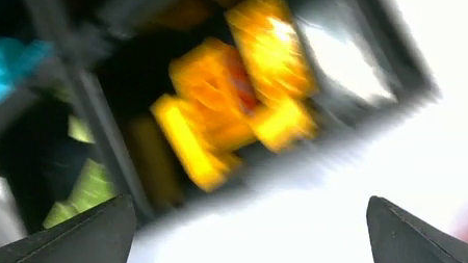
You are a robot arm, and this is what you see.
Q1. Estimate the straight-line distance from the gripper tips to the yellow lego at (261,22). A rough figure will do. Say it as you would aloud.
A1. fifteen centimetres

